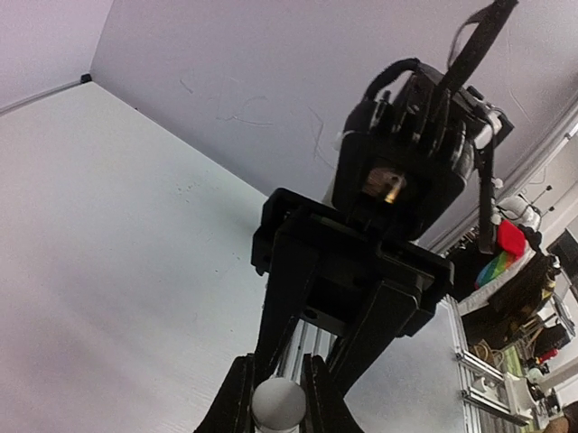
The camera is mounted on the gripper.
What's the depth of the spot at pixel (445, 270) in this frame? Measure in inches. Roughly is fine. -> 5 in.
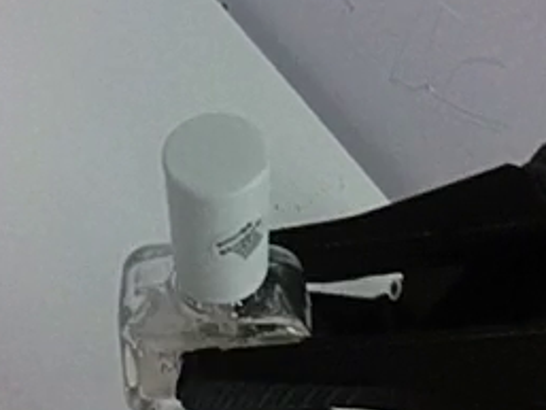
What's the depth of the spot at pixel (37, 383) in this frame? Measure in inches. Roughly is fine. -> 17 in.
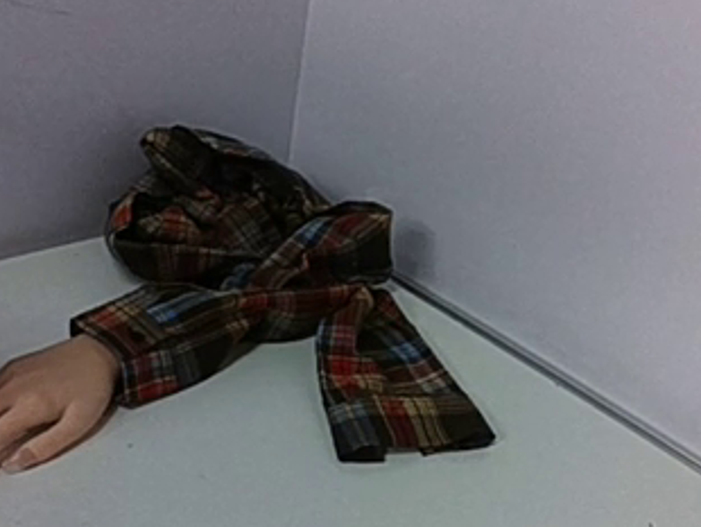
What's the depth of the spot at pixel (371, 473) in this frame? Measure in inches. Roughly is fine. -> 22 in.
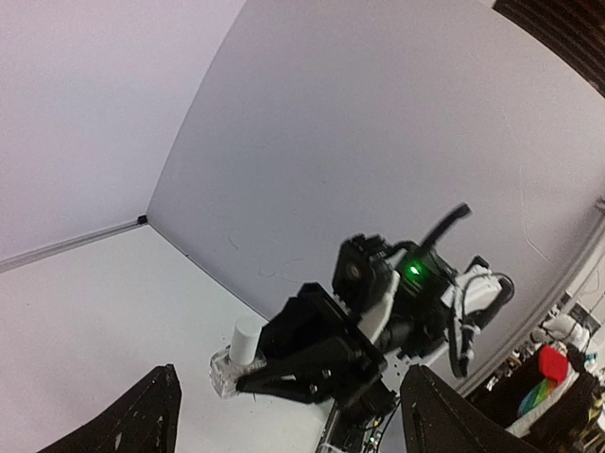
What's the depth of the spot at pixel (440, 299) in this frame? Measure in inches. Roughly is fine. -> 11 in.
